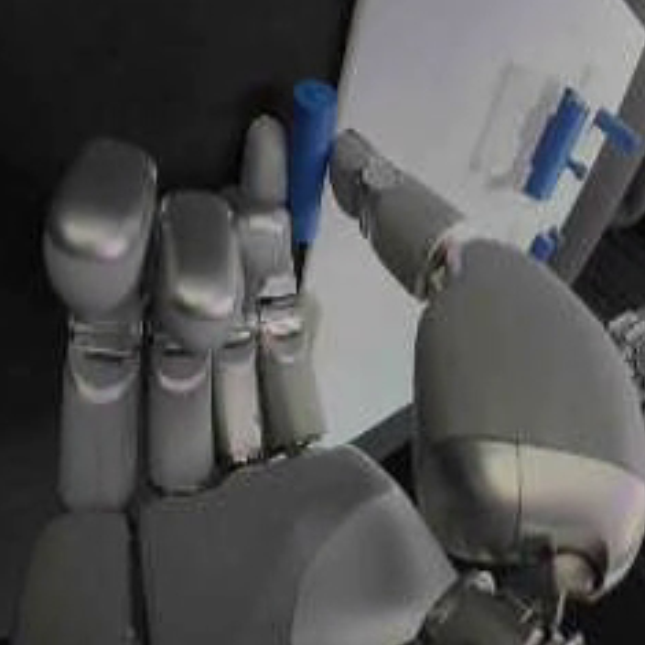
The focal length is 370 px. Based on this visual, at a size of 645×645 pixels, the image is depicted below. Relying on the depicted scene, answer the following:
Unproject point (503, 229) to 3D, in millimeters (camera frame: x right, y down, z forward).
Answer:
(150, -58, 278)

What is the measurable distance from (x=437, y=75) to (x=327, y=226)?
0.076 meters

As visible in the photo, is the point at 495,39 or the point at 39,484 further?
the point at 39,484

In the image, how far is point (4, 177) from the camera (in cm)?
8.5

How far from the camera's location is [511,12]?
0.457 ft

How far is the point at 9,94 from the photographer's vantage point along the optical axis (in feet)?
0.238

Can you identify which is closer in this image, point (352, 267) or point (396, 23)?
point (396, 23)

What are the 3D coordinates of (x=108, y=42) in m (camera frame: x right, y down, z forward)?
(-0.062, -0.060, 0.080)

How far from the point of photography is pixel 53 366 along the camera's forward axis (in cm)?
13.9

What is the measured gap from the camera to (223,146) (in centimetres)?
12.1

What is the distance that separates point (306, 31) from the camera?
0.109 m

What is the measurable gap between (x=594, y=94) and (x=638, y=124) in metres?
0.291

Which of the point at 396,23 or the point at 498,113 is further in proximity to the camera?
the point at 498,113

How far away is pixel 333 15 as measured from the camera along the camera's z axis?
0.357ft

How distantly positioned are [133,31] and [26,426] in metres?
0.159

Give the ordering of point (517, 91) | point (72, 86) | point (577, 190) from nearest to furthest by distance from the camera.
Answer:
point (72, 86) → point (517, 91) → point (577, 190)

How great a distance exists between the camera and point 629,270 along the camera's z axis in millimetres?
1900

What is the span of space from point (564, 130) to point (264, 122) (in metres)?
0.187

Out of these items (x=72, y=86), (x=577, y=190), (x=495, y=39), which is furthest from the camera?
(x=577, y=190)

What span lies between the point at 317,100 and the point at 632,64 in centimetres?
38.9

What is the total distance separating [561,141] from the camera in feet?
0.617

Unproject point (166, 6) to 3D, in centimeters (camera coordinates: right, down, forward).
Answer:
(-4.6, -7.0, 8.2)
